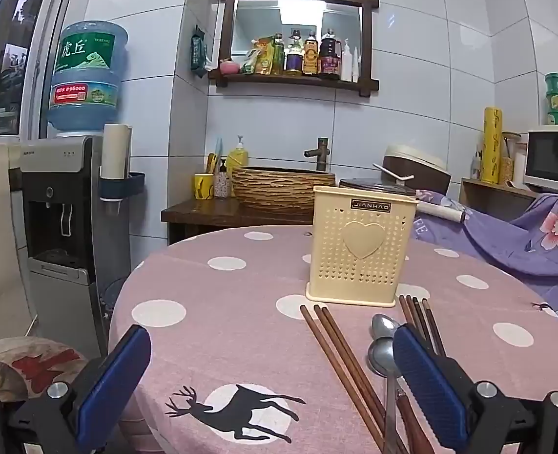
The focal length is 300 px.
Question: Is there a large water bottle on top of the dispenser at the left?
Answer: Yes, there is.

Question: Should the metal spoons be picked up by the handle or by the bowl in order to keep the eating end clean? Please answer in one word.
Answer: Handle

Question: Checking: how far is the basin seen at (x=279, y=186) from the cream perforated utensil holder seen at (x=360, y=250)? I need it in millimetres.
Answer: Around 599 mm, point to point.

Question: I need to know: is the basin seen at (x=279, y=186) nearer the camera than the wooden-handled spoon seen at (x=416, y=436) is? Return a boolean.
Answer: False

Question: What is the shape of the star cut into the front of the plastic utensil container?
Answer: The cutout on the front of the container is a heart, not a star.

